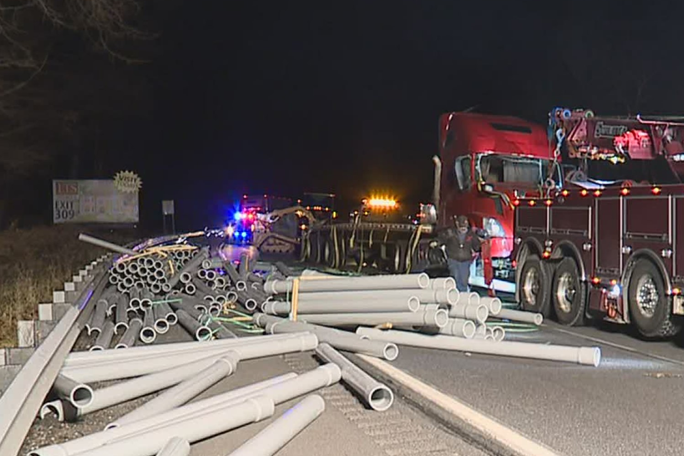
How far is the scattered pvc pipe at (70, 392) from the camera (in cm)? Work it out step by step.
Opposite edges: (53, 383), (92, 400)
Physical span ~ 33.9 cm
Span in pixels = sqrt((92 - 53)**2 + (400 - 383)**2) = 43 px
Focal length ~ 900 px
Distance = focal length * physical span / span in pixels = 900 * 33.9 / 43 = 709.5 cm
